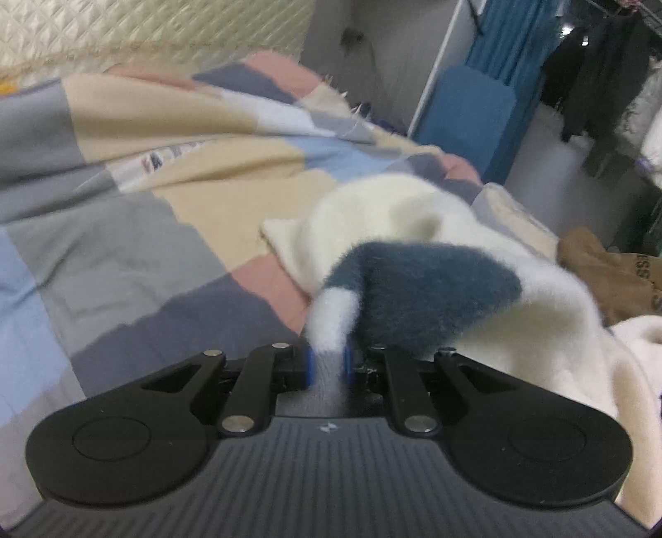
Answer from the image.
depth at pixel (302, 446):
2.1 inches
farthest of pixel (244, 405) and pixel (217, 112):
Pixel (217, 112)
range to pixel (356, 79):
57.9 inches
dist pixel (112, 101) to pixel (244, 405):
14.3 inches
farther target (pixel (333, 164), pixel (118, 403)):
Pixel (333, 164)
pixel (112, 101) distance from lens:
10.0 inches
pixel (356, 79) to pixel (217, 112) dist:
54.2 inches
Euclidean distance pixel (302, 446) to pixel (333, 164):
19.7 inches
